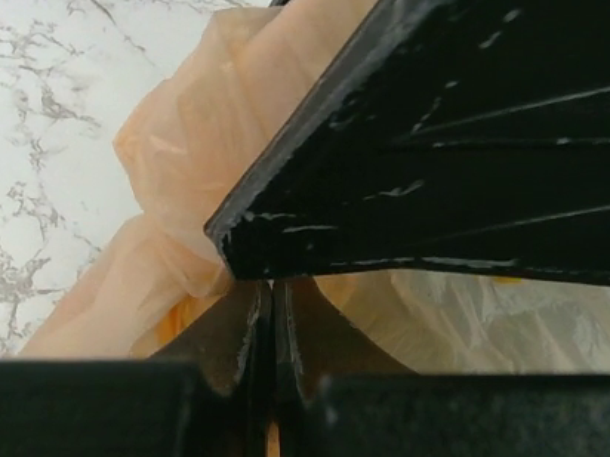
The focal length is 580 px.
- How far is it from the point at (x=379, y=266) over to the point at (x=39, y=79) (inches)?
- Approximately 14.2 in.
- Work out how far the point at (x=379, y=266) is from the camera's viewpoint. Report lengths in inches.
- I'd say 3.7 in.
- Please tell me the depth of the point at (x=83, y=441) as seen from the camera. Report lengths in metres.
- Roughly 0.032 m.
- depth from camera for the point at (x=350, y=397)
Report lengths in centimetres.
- It's roughly 3.3 cm from the lens.
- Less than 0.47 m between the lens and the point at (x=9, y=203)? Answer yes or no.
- Yes
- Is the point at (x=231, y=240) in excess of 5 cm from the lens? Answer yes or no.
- Yes
